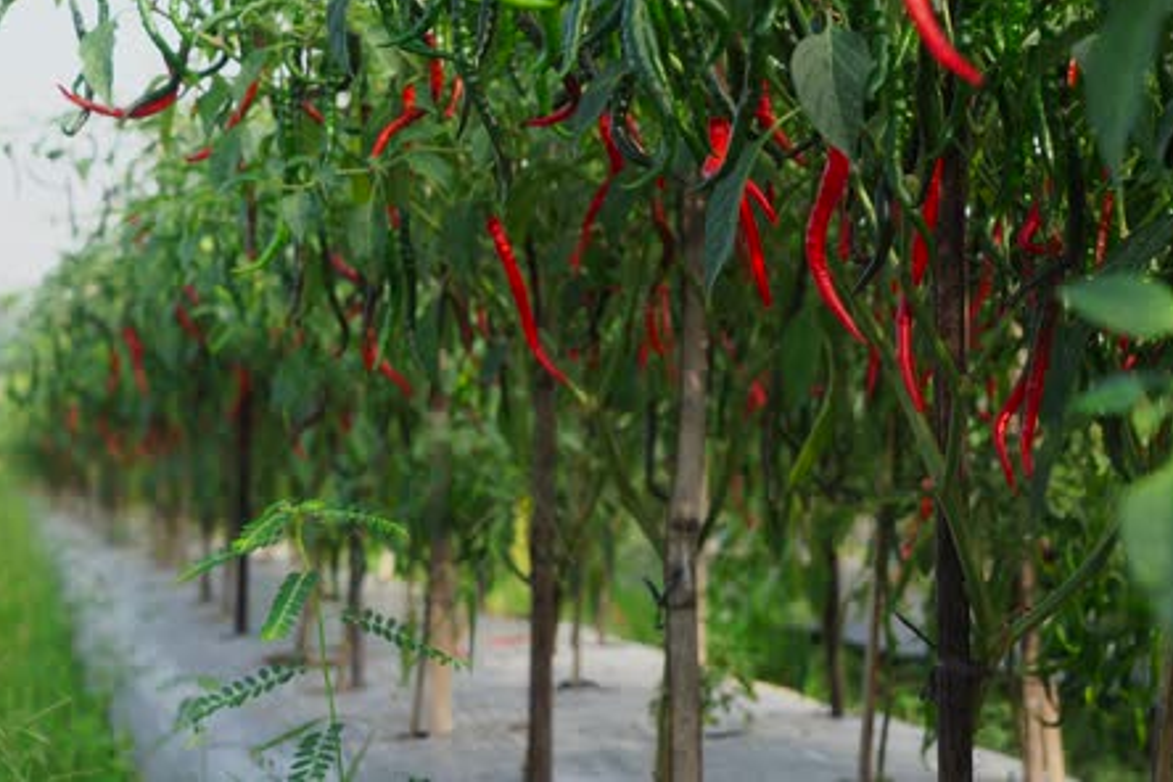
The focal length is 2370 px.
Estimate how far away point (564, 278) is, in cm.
153.5
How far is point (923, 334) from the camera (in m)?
1.051
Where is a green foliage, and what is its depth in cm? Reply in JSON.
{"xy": [233, 693], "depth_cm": 132.9}
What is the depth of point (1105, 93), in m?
0.730
